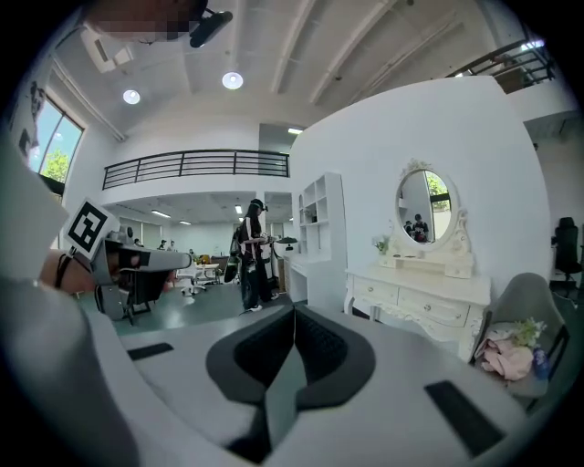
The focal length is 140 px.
Q1. Depth-wise, which is further back, the surface at (403, 309) or the surface at (254, 175)?
A1. the surface at (254, 175)

Q2. What's the as-the-crow-flies distance from the surface at (237, 119) to the surface at (344, 232)? Answer in metres.
A2. 4.90 m

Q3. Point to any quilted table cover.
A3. no quilted table cover in view

